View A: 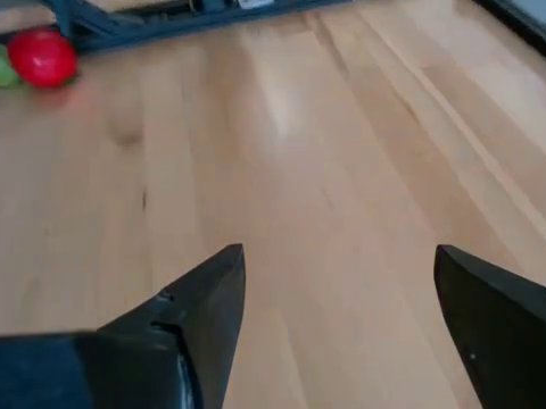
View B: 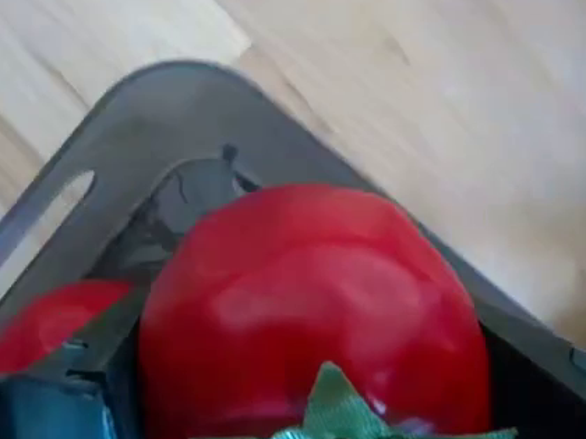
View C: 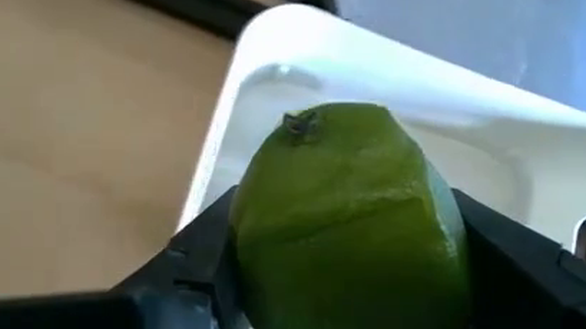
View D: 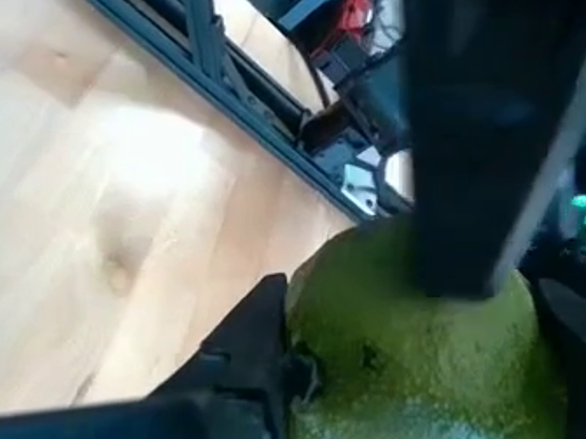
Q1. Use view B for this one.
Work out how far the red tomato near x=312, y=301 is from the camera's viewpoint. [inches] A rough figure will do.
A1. roughly 3 in

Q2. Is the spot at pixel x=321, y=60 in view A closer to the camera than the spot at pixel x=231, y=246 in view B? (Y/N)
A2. N

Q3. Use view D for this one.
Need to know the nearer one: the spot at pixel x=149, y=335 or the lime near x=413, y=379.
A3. the lime near x=413, y=379

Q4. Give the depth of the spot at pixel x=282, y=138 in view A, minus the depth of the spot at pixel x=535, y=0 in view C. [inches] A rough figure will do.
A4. -30 in

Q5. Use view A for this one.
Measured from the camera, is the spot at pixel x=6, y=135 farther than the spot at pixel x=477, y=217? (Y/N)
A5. Y

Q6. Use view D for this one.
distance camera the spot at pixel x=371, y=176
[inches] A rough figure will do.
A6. roughly 24 in

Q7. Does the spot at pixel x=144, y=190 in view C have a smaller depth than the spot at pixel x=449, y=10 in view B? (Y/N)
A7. N

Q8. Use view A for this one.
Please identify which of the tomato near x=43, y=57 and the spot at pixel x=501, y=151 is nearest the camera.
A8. the spot at pixel x=501, y=151

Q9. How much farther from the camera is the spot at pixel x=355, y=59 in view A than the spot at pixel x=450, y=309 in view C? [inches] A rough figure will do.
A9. 15 in

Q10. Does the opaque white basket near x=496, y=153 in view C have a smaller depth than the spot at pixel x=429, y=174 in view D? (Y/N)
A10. N

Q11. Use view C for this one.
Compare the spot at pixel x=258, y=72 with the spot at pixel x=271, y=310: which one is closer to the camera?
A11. the spot at pixel x=271, y=310

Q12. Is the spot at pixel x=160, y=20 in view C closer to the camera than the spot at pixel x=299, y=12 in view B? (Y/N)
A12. N

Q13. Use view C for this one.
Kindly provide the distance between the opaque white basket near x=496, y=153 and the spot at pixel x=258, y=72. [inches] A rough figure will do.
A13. roughly 6 in

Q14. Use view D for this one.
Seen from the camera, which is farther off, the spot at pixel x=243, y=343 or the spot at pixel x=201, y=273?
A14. the spot at pixel x=201, y=273

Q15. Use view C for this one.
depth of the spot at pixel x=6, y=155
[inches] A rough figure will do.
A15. roughly 9 in

